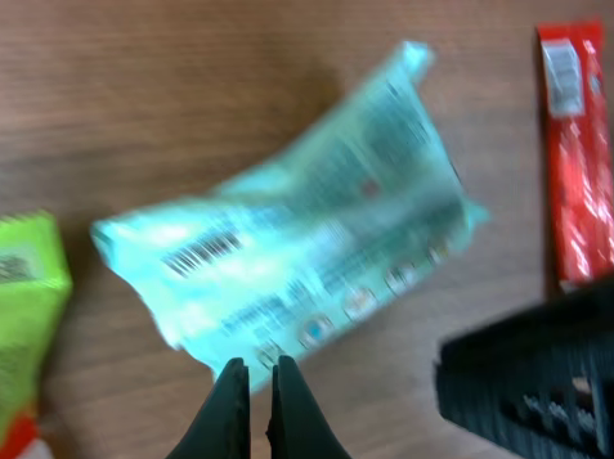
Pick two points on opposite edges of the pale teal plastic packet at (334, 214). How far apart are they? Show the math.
Real span ≈ 11.5 cm
Endpoints: (153, 320), (444, 150)
Apparent span = sqrt((444 - 153)^2 + (320 - 150)^2) = 337 px
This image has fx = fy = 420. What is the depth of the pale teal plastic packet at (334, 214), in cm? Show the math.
Distance = focal length * real span / apparent span = 420 * 11.5 / 337 = 14.3 cm
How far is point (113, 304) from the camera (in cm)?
15.3
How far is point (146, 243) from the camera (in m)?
0.129
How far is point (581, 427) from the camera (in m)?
0.097
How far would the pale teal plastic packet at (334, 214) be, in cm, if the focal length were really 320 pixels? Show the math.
Distance = focal length * real span / apparent span = 320 * 11.5 / 337 = 10.9 cm
